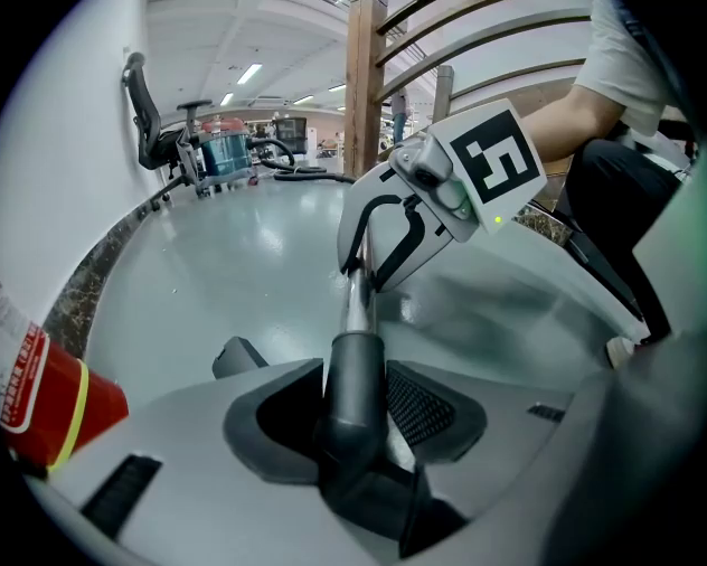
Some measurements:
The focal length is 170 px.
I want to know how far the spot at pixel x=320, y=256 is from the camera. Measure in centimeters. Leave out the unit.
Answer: 30.6
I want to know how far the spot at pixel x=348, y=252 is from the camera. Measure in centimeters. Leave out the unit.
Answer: 16.7
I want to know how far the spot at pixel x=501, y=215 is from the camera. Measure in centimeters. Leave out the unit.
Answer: 10.2
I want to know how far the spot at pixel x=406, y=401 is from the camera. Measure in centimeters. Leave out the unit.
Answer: 7.3
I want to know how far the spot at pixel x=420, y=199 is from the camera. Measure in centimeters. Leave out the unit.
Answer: 14.0
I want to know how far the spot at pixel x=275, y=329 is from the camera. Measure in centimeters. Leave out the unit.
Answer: 18.8
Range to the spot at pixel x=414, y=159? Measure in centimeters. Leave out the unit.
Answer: 11.1
